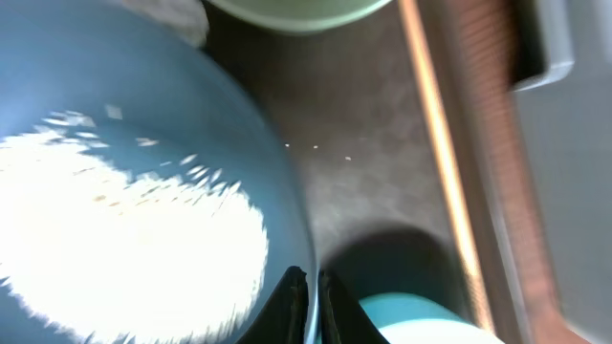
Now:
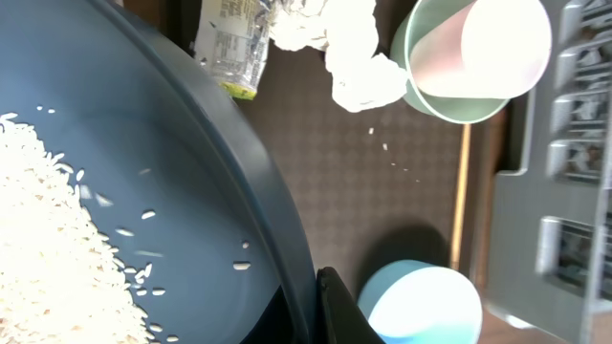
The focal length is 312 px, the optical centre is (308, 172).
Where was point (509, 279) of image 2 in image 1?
[597, 289]
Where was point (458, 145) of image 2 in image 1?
[411, 66]
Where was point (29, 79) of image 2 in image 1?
out of view
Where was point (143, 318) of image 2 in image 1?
out of view
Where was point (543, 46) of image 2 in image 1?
out of view
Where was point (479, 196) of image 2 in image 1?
[488, 145]
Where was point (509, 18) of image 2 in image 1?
out of view
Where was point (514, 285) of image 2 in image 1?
out of view
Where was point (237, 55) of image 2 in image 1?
out of view
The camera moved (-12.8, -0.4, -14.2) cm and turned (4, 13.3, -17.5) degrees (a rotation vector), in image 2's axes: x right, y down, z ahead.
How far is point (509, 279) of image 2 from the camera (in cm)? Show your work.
Match in image 1: (597, 289)
Lens distortion: small
With the camera's turn undone = (597, 289) rotated by (-4, -13.3, 17.5) degrees = (450, 357)
Shift in y = 357 - 279 = 78 px
Pixels from centre = 357 - 172 = 185 px
Depth = (focal length · move down - pixels from centre · move ahead) / shift = (312 · (-0.4) - 185 · (-14.2)) / 78 = (-124.8 - (-2627)) / 78 = 2502.2 / 78 = 32.1 cm
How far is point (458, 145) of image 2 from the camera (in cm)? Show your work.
Match in image 1: (411, 66)
Lens distortion: small
With the camera's turn undone = (411, 66) rotated by (-4, -13.3, 17.5) degrees = (357, 117)
Shift in x = 357 - 458 = -101 px
Pixels from centre = 357 - 308 = 49 px
Depth = (focal length · move right - pixels from centre · move ahead) / shift = (312 · (-12.8) - 49 · (-14.2)) / (-101) = (-3993.6 - (-695.8)) / (-101) = -3297.8 / (-101) = 32.7 cm
